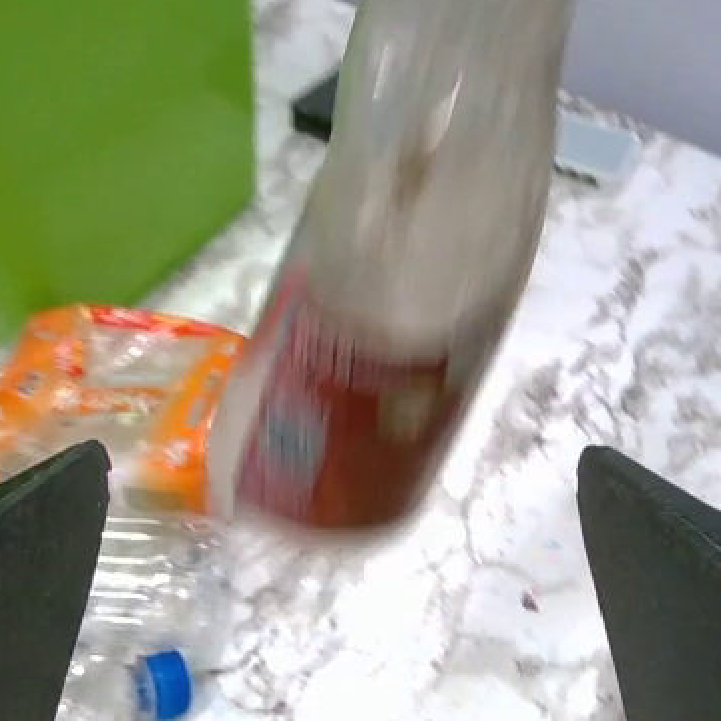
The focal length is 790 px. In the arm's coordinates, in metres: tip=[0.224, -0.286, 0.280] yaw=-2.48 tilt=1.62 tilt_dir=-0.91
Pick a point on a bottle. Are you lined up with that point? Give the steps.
Bottle: pixel (404, 270)
Spot straight below the gripper: (342, 471)
Error right in the picture: about 0.010 m
Error up in the picture: about 0.014 m
Picture right, in the arm's axes = (cos(yaw), sin(yaw)) = (cos(-2.48), sin(-2.48)) = (-0.789, -0.614)
Picture up, in the arm's axes = (-sin(yaw), cos(yaw)) = (0.614, -0.789)
Move = error right * picture right + error up * picture up = 0.010 * (-0.789, -0.614) + 0.014 * (0.614, -0.789) = (0.001, -0.017) m
New position = tip + move = (0.224, -0.286) + (0.001, -0.017) = (0.225, -0.303) m
Length of the move = sqrt(0.001^2 + (-0.017)^2) = 0.017 m
Lined up (within 0.02 m)? 0.017 < 0.02, so yes
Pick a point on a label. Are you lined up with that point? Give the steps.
Label: pixel (356, 424)
Spot straight below the gripper: (342, 471)
Error right in the picture: about 0.002 m
Error up in the picture: about 0.005 m
Picture right, in the arm's axes = (cos(yaw), sin(yaw)) = (cos(-2.48), sin(-2.48)) = (-0.789, -0.614)
Picture up, in the arm's axes = (-sin(yaw), cos(yaw)) = (0.614, -0.789)
Move = error right * picture right + error up * picture up = 0.002 * (-0.789, -0.614) + 0.005 * (0.614, -0.789) = (0.001, -0.005) m
New position = tip + move = (0.224, -0.286) + (0.001, -0.005) = (0.225, -0.291) m
Length of the move = sqrt(0.001^2 + (-0.005)^2) = 0.005 m
Lined up (within 0.02 m)? 0.005 < 0.02, so yes
